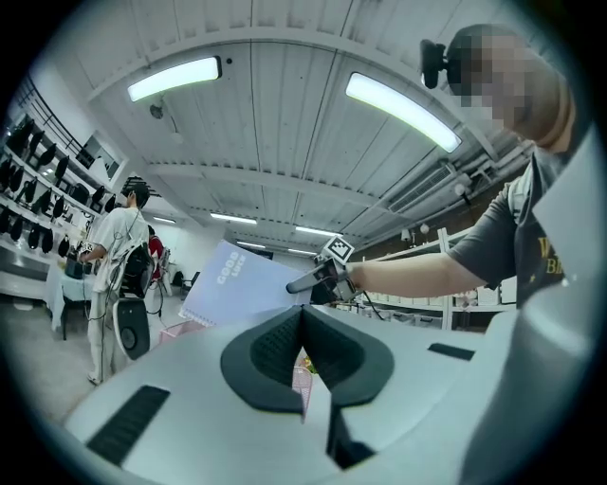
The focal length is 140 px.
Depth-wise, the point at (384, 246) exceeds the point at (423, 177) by 1.82 metres.
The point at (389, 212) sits 2.42 metres from the camera.
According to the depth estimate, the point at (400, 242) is 2.97 metres from the camera.
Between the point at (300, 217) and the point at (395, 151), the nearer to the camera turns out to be the point at (395, 151).
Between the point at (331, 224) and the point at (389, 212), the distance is 1.74 metres.
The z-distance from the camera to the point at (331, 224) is 3.95 metres.
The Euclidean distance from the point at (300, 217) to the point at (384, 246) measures 2.37 metres.
